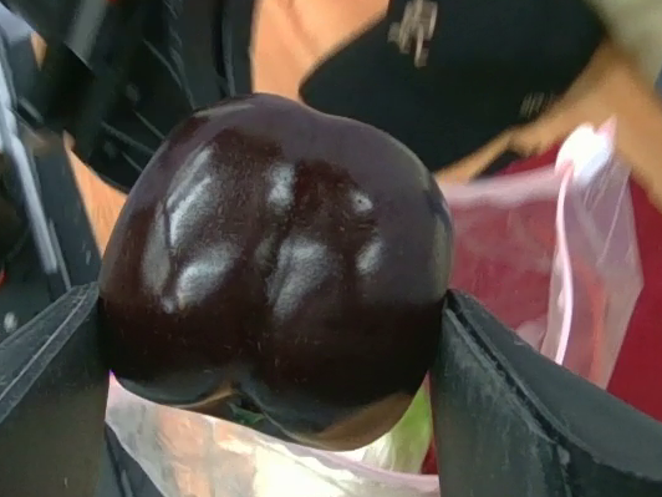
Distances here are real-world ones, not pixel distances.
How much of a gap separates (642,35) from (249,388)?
0.57m

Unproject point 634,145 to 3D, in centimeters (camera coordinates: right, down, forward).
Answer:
(23.4, -8.1, 64.3)

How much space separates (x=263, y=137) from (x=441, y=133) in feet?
1.77

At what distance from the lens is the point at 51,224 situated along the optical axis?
68.6 centimetres

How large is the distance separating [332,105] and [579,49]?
0.655 feet

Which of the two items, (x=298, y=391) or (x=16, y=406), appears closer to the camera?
(x=16, y=406)

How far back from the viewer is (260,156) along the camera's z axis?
5.00 inches

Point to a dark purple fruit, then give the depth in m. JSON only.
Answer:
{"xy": [275, 262], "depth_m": 0.123}

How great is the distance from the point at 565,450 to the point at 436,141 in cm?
58.8

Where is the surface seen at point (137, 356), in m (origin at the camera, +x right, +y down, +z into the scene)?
(-0.032, 0.018, 0.129)

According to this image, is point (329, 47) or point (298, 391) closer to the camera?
point (298, 391)

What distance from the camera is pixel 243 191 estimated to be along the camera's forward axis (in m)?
0.12

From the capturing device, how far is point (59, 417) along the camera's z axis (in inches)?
4.23

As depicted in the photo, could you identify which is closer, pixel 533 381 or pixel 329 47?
pixel 533 381

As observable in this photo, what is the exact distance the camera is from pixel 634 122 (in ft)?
2.14

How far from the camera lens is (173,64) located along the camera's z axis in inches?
10.12

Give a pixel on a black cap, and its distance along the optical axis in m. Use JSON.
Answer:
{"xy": [462, 49], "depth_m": 0.625}

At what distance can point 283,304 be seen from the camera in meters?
0.12

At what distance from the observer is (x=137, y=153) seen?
289mm
